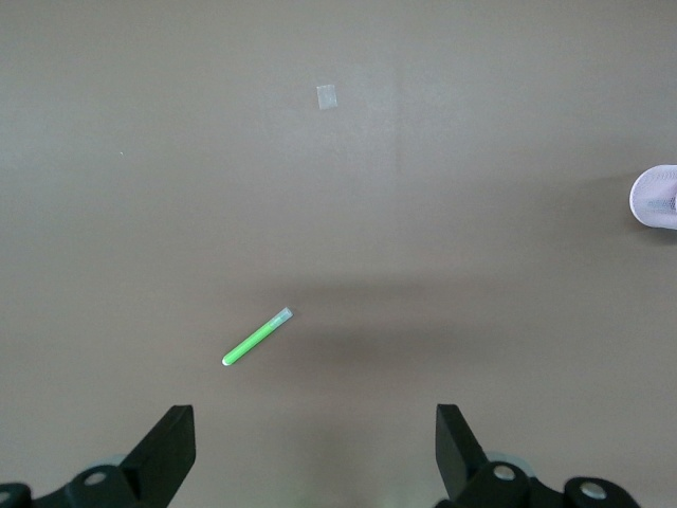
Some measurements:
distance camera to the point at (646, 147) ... 53 centimetres
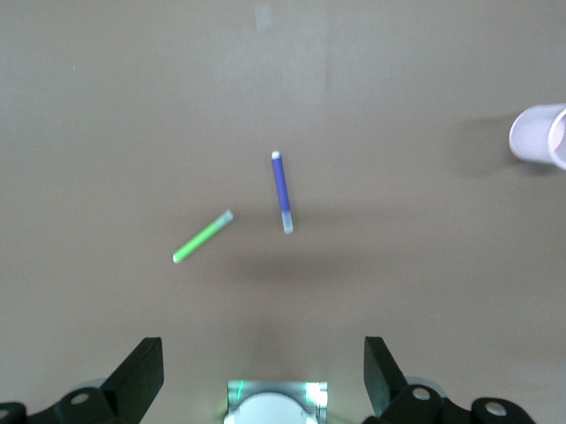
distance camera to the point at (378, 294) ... 61 centimetres
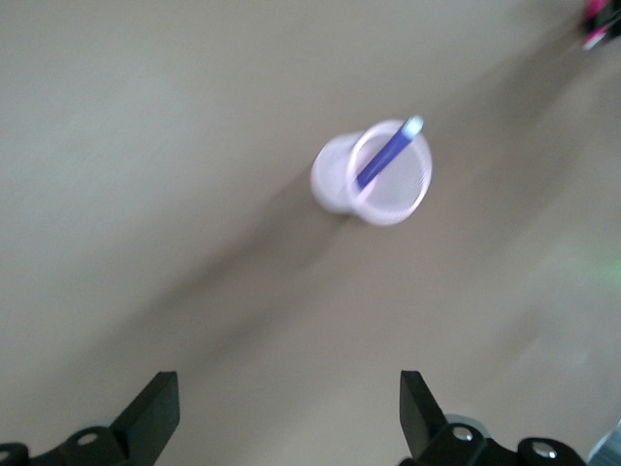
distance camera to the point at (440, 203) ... 50 centimetres
